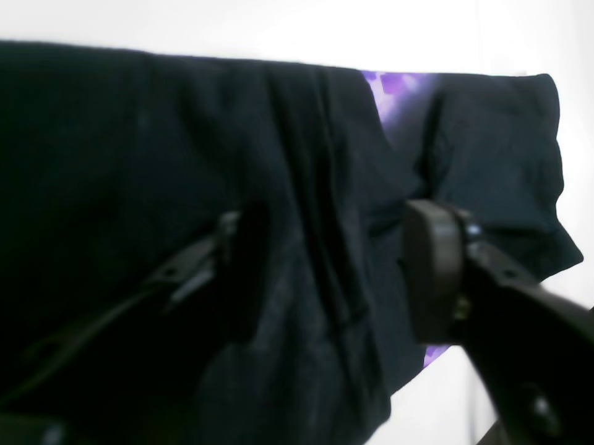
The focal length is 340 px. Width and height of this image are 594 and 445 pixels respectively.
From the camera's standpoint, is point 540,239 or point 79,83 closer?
point 79,83

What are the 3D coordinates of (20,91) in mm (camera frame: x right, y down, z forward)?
(-79, -38, 108)

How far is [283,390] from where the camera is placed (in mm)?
153

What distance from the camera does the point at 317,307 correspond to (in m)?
0.16

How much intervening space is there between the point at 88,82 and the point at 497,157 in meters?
0.24

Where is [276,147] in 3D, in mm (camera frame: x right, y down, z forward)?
(-8, -33, 151)

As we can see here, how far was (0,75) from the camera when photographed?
0.11 m

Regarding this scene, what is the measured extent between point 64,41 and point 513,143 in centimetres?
27.3

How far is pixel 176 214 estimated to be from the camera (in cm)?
13.3

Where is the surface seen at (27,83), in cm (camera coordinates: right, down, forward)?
(-7.8, -4.0, 10.8)

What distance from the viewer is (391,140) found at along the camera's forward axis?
0.19 m

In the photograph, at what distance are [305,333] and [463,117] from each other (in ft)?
0.57

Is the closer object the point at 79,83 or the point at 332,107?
the point at 79,83

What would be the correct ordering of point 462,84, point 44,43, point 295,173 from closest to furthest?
point 44,43 < point 295,173 < point 462,84

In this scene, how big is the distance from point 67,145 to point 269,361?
0.360 ft

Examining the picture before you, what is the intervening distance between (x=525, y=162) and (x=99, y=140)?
280 millimetres

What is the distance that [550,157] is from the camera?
0.27m

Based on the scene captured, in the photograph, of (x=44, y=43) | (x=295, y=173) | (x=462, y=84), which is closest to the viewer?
(x=44, y=43)

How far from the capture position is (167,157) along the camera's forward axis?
13.0 cm

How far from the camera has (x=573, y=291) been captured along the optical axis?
35.5cm

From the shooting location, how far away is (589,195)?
1.245 ft

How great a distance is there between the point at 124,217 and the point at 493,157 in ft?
0.76

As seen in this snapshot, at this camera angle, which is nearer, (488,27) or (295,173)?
(295,173)
